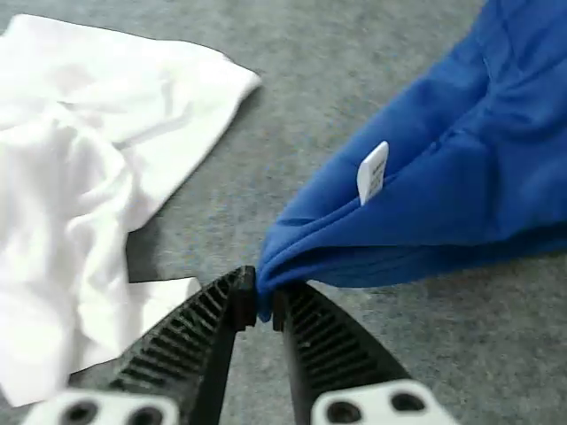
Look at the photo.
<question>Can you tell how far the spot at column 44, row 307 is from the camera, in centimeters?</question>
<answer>Approximately 21.9 cm.</answer>
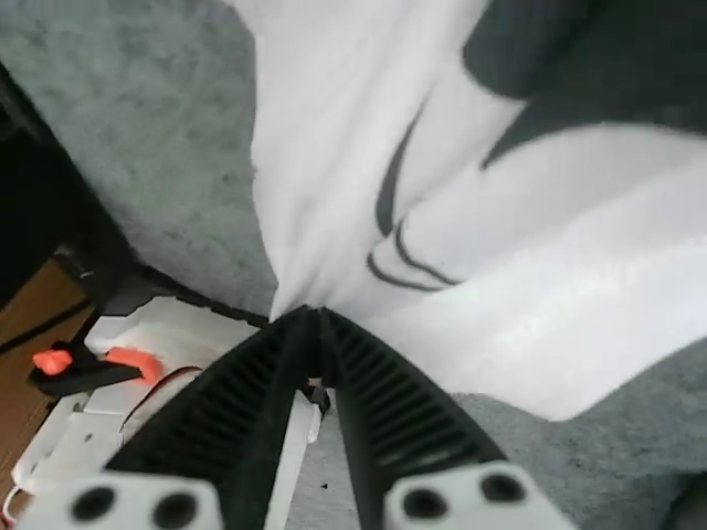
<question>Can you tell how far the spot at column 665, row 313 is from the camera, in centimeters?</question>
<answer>Approximately 15.4 cm.</answer>
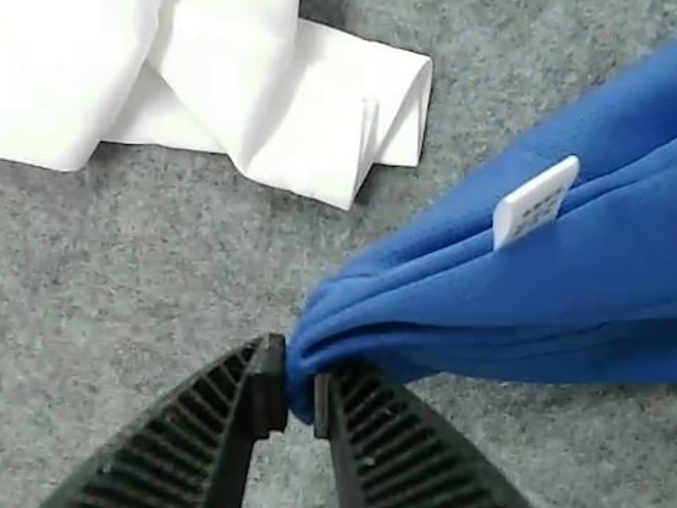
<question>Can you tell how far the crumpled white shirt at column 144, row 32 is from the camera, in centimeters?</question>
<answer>Approximately 15.7 cm.</answer>
